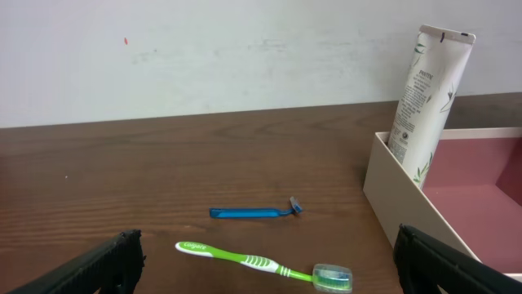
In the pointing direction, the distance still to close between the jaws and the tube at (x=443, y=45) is 180 millimeters.
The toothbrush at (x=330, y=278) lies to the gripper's right.
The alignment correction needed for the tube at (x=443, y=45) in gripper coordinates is 162 millimeters to the right and 51 millimeters up.
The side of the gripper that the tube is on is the right.
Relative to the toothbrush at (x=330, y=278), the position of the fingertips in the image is higher.
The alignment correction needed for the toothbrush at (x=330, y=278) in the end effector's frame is 64 millimeters to the right and 146 millimeters down.
